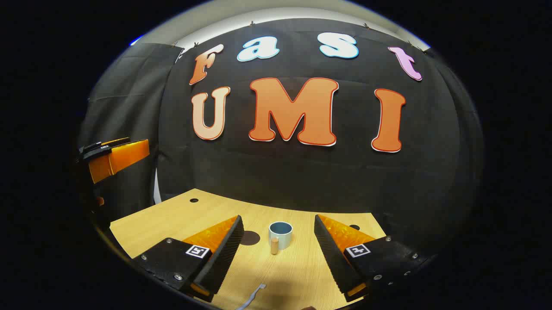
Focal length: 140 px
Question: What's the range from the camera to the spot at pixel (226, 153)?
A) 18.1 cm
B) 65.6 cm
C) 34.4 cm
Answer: B

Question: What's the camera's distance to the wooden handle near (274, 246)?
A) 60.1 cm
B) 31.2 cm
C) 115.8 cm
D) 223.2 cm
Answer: B

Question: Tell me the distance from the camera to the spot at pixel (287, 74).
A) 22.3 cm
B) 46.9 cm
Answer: B

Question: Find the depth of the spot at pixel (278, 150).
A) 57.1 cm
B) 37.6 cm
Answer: A

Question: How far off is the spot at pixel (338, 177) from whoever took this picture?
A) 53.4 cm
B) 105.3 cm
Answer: A

